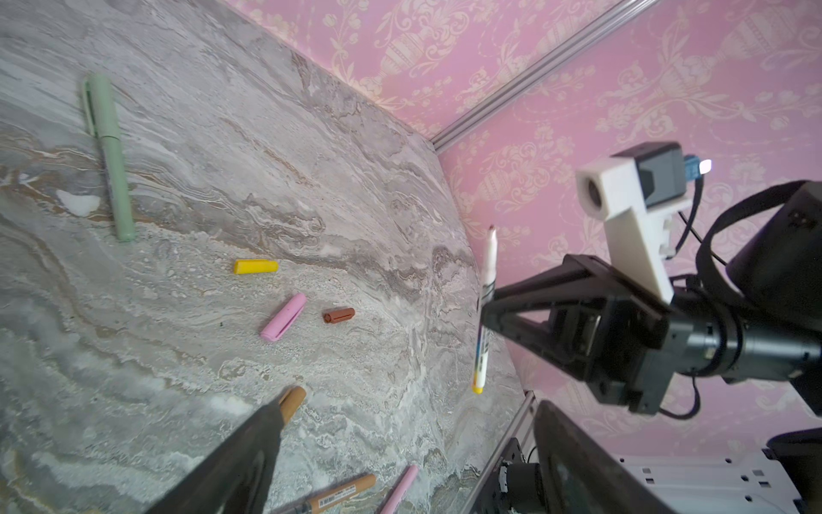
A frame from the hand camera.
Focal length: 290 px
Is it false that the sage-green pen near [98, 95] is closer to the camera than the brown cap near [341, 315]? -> no
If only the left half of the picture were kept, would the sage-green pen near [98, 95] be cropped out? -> no
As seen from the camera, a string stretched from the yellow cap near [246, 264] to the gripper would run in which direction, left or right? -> right
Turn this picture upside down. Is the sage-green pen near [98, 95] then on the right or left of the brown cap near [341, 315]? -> right
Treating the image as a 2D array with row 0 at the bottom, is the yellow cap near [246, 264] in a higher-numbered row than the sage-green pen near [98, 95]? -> no
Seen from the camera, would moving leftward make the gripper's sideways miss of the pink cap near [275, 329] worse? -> no
